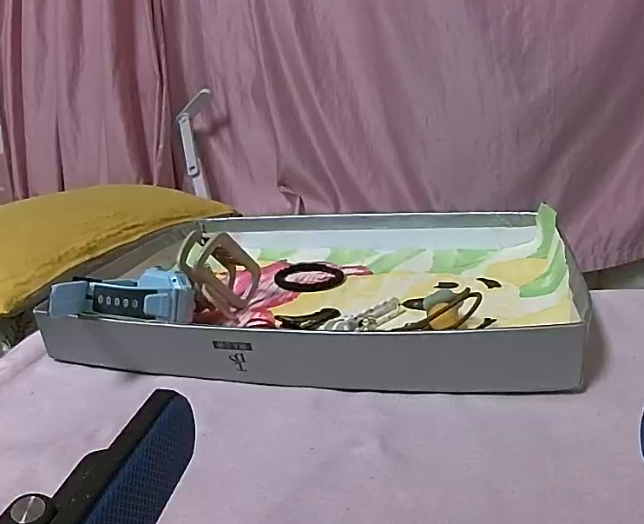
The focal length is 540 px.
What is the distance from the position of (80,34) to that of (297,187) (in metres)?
0.955

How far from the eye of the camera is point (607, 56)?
1.071 metres

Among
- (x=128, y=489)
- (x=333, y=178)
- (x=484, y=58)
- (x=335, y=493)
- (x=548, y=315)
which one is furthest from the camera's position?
(x=333, y=178)

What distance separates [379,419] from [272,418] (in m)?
0.052

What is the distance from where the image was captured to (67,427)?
0.849ft

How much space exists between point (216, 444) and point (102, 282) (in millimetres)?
136

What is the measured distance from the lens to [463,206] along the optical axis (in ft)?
4.377

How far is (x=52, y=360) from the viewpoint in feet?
1.108

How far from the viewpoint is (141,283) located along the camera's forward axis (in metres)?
0.339

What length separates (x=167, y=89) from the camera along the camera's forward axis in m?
1.485

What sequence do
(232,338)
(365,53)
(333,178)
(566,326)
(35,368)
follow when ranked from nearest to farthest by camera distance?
(566,326) → (232,338) → (35,368) → (365,53) → (333,178)

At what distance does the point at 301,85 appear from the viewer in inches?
54.21

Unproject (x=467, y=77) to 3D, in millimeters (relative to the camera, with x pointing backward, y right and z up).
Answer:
(-1205, 343, 448)

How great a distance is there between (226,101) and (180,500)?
1.434 metres

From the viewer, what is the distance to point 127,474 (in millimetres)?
87

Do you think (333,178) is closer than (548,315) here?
No

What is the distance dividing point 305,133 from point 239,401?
1.234 meters

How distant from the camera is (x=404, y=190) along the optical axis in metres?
1.391

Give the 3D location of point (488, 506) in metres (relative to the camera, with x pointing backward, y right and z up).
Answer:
(-0.179, 0.059, -0.093)

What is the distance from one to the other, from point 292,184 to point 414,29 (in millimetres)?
548

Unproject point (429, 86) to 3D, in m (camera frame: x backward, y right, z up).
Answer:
(-1.256, 0.258, 0.436)

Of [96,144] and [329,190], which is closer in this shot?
[329,190]

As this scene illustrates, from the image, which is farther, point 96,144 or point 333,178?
point 96,144
